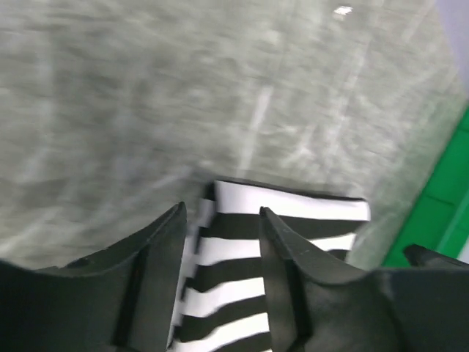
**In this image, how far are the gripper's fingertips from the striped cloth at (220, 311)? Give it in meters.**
0.099 metres

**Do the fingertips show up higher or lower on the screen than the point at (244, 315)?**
higher

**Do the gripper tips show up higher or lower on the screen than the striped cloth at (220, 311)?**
higher

